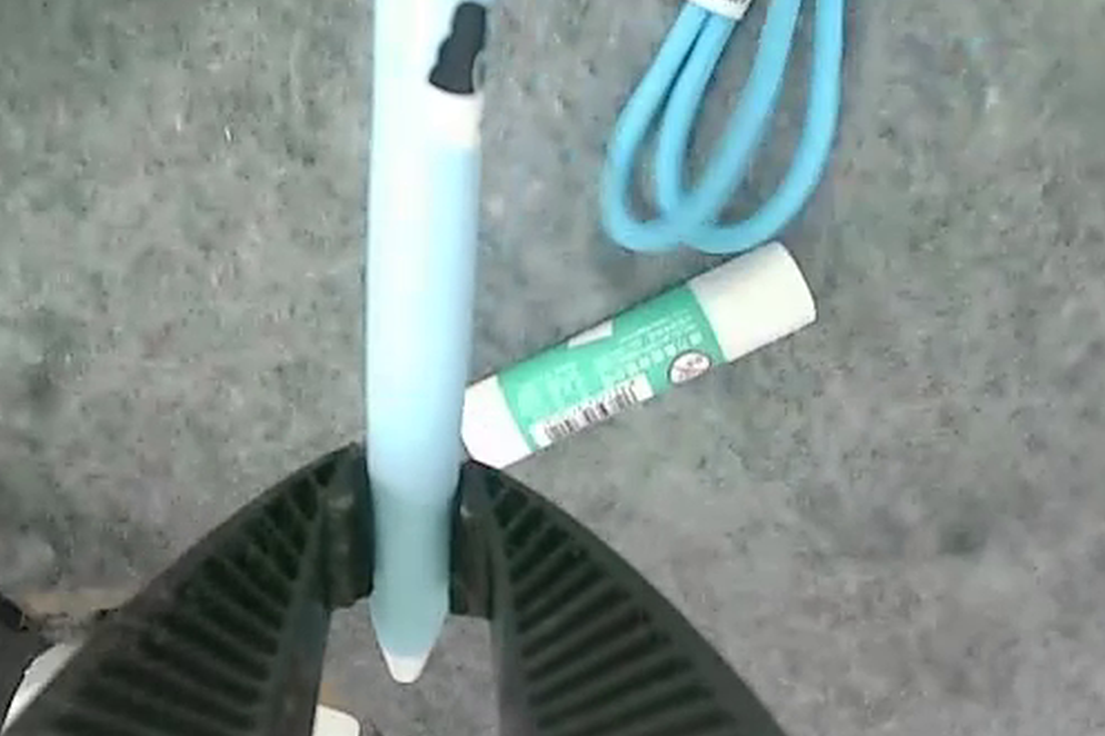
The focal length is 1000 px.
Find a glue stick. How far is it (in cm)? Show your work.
Location: (645, 376)
Edge pixels: (614, 317), (652, 399)
Span in pixels = sqrt((652 - 614)^2 + (399 - 317)^2) = 90 px
Actual span: about 2.0 cm
Depth = focal length * actual span / span in pixels = 1000 * 2.0 / 90 = 22.2 cm
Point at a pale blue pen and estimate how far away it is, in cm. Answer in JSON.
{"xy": [423, 127], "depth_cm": 9.7}
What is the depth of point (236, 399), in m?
0.234
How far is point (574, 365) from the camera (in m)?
0.216
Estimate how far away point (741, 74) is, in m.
0.216
